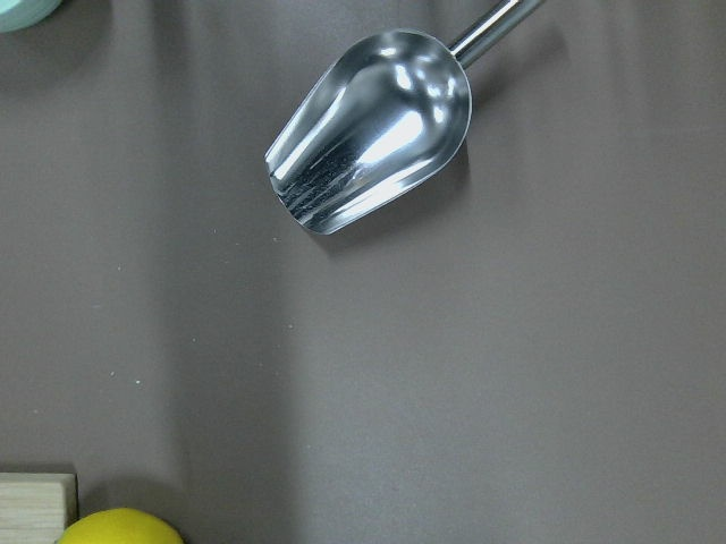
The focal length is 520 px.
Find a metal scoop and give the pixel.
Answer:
(373, 125)

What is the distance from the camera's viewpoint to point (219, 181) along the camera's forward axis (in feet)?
1.233

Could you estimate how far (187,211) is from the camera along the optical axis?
14.84 inches

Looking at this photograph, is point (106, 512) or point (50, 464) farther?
point (50, 464)

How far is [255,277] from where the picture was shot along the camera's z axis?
375mm

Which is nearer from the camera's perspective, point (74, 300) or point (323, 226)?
point (323, 226)

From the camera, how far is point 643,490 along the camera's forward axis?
366 millimetres

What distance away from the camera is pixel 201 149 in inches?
14.80

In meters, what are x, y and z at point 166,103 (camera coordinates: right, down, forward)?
(-0.142, -0.120, 0.377)

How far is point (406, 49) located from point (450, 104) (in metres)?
0.045

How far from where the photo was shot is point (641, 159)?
36.3cm

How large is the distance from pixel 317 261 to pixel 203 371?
0.114 meters

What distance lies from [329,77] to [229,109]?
0.083 metres

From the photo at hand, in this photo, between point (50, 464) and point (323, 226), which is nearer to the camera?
point (323, 226)

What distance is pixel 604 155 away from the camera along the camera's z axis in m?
0.364

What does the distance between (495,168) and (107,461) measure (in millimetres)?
350

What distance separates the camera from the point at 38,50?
0.380m

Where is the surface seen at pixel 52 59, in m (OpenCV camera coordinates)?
(-0.227, -0.153, 0.380)
